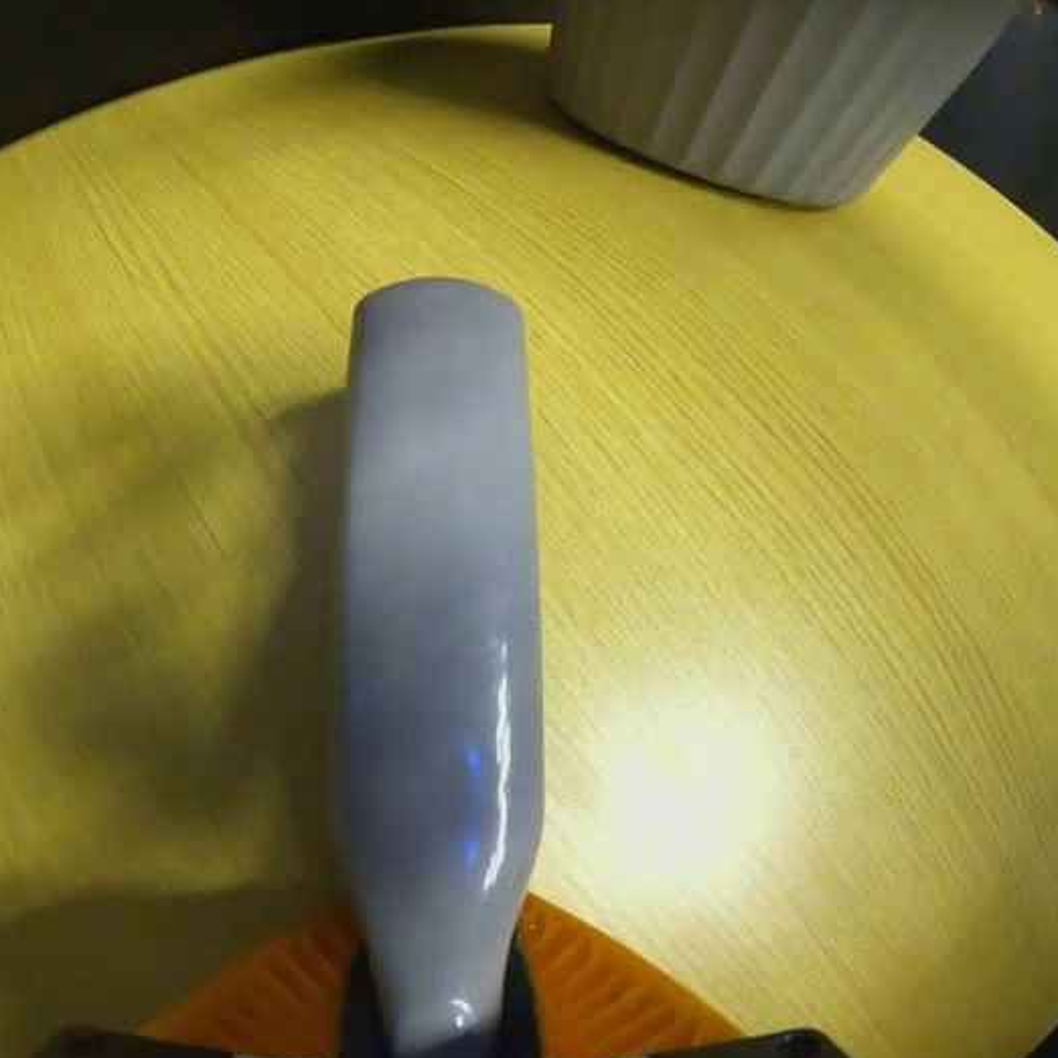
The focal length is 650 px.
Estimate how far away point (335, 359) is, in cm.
17.5
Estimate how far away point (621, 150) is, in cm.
21.1
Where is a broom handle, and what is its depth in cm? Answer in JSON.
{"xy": [438, 639], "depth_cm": 10.8}
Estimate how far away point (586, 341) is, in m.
0.182
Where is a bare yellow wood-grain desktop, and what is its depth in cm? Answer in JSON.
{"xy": [3, 538], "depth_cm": 15.7}
